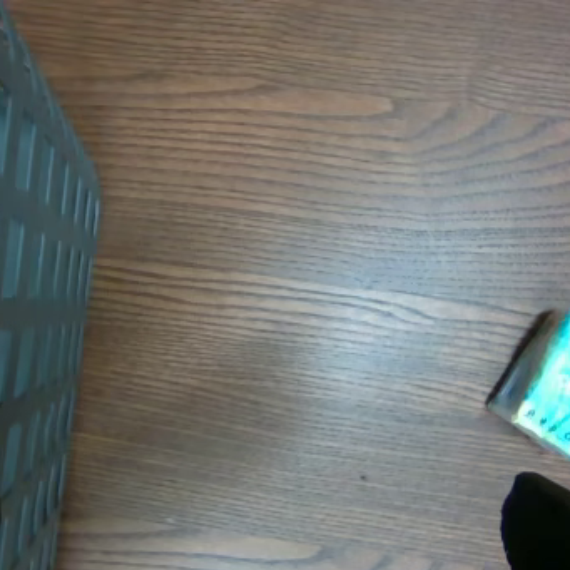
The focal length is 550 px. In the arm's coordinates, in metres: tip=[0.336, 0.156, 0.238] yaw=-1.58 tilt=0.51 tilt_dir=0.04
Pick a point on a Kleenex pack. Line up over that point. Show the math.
Kleenex pack: at (569, 376)
Spot straight below the gripper: (253, 376)
Offset right in the image ≈ 0.180 m
Offset up in the image ≈ 0.005 m
Image right, in the arm's axes = (cos(yaw), sin(yaw)) = (cos(-1.58), sin(-1.58)) = (-0.009, -1.000)
Image up, in the arm's axes = (-sin(yaw), cos(yaw)) = (1.000, -0.009)
Move = offset right × image right + offset up × image up = 0.180 × (-0.009, -1.000) + 0.005 × (1.000, -0.009) = (0.003, -0.180) m
New position = tip + move = (0.336, 0.156) + (0.003, -0.180) = (0.339, -0.024) m
Distance to move = √(0.003² + (-0.180)²) = 0.180 m
Lined up before the move (within 0.02 m)? 0.180 ≥ 0.02, so no
